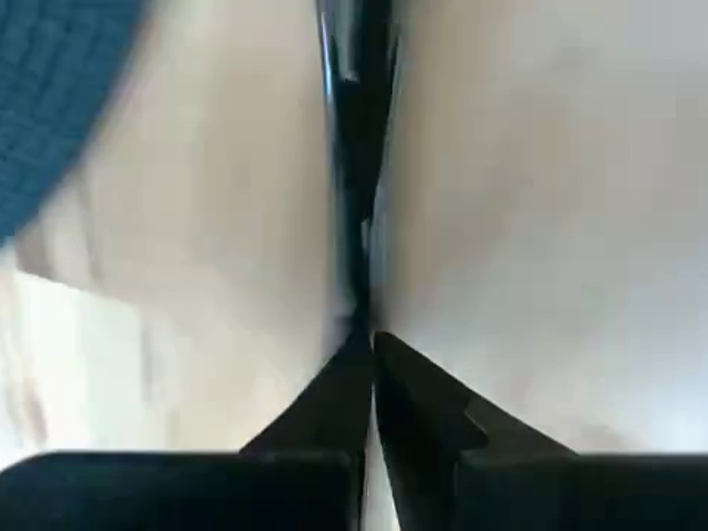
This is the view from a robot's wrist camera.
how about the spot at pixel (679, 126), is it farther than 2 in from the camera yes
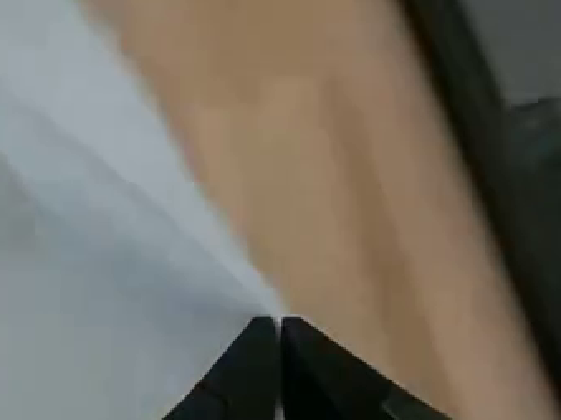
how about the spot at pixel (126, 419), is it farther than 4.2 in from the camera yes
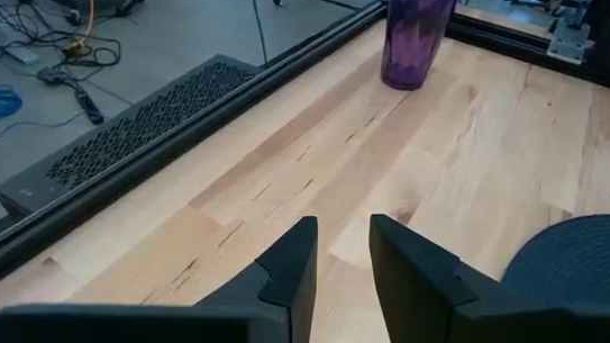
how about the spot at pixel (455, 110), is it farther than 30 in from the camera no
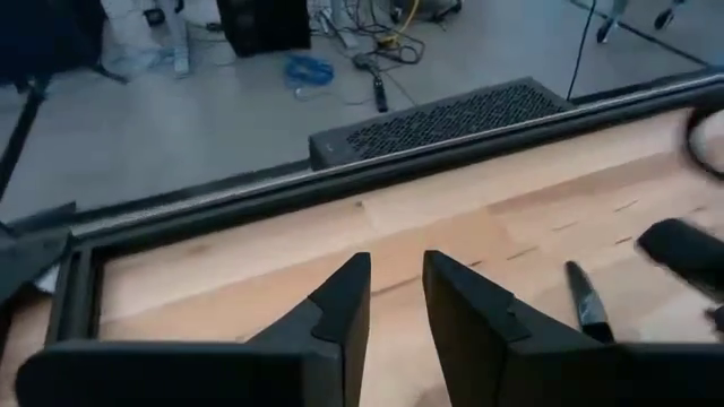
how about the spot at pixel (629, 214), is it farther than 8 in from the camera yes
